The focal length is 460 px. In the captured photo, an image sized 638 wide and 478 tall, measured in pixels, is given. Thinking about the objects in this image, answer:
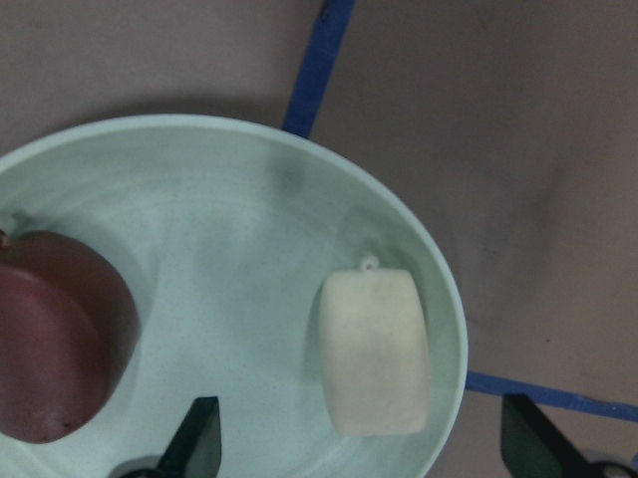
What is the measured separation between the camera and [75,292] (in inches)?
5.32

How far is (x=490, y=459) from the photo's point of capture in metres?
0.234

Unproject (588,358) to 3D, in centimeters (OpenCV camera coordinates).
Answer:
(12.8, 5.8, 22.1)

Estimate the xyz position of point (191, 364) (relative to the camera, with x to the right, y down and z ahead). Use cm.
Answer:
(-5.2, 5.0, 18.1)

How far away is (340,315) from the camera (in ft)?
0.496

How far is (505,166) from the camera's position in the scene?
179 mm

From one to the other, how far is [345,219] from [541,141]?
0.274 ft

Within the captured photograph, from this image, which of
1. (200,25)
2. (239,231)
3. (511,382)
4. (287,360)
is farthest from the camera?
(511,382)

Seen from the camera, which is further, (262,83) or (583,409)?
(583,409)

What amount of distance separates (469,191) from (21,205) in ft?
0.505

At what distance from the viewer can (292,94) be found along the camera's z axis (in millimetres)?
155

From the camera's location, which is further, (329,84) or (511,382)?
(511,382)

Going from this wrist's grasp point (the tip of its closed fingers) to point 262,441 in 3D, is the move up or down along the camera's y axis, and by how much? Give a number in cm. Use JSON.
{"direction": "down", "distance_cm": 3.0}

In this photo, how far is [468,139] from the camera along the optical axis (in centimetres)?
17.2

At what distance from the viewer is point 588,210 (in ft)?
0.631

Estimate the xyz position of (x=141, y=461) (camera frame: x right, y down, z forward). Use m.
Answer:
(-0.077, 0.094, 0.193)

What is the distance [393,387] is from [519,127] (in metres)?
0.107

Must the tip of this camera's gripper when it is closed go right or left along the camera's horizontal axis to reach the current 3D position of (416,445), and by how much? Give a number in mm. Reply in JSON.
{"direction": "right", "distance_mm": 27}

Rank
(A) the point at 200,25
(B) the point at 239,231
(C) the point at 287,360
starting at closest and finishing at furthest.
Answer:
(A) the point at 200,25 < (B) the point at 239,231 < (C) the point at 287,360

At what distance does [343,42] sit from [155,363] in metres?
0.137

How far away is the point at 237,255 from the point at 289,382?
0.202 feet

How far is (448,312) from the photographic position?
0.170 metres

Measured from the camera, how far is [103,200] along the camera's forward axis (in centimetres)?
15.1

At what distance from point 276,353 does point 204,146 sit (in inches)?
3.49

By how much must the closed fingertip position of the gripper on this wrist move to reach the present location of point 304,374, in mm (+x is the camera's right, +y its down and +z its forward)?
(-20, -1, 31)

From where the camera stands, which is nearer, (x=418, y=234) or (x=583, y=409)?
(x=418, y=234)

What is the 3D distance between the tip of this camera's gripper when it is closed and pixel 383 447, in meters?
0.055
